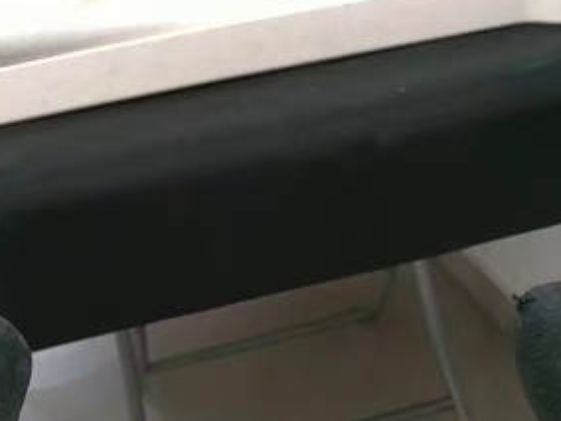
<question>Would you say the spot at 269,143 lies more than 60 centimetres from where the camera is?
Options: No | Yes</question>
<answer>No</answer>
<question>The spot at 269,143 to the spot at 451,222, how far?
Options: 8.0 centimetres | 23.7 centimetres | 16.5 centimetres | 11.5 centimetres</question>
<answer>11.5 centimetres</answer>
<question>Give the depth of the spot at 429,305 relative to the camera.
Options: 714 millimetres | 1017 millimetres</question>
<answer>1017 millimetres</answer>
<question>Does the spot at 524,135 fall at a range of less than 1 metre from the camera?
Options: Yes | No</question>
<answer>Yes</answer>
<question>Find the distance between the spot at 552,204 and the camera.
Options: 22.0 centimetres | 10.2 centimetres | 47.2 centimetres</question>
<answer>47.2 centimetres</answer>
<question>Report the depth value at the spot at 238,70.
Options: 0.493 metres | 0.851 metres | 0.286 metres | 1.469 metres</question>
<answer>0.493 metres</answer>
